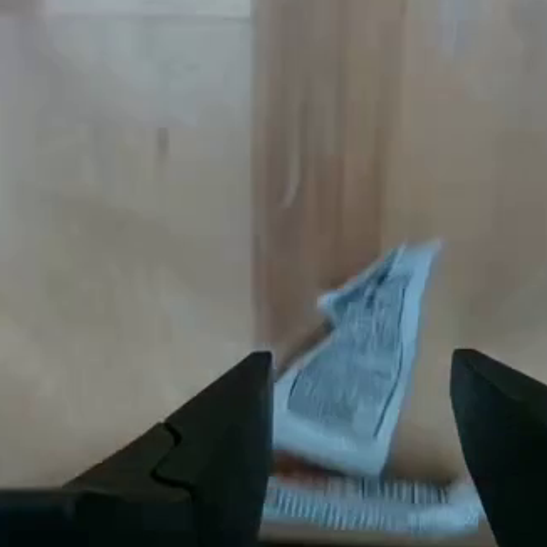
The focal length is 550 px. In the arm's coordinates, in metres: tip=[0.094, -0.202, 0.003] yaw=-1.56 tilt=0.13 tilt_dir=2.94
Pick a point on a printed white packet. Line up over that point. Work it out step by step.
Printed white packet: at (358, 369)
Where the gripper would land: (357, 361)
Gap right in the image ≈ 0.000 m
Gap up in the image ≈ -0.002 m
Image right, in the arm's axes = (cos(yaw), sin(yaw)) = (cos(-1.56), sin(-1.56)) = (0.011, -1.000)
Image up, in the arm's axes = (-sin(yaw), cos(yaw)) = (1.000, 0.011)
Move = gap right × image right + gap up × image up = 0.000 × (0.011, -1.000) + (-0.002) × (1.000, 0.011) = (-0.002, 0.000) m
Target = tip + move = (0.094, -0.202) + (-0.002, 0.000) = (0.092, -0.202) m
Length of the move = √((-0.002)² + 0.000²) = 0.002 m
Lined up before moving (within 0.02 m)? 0.002 < 0.02, so yes
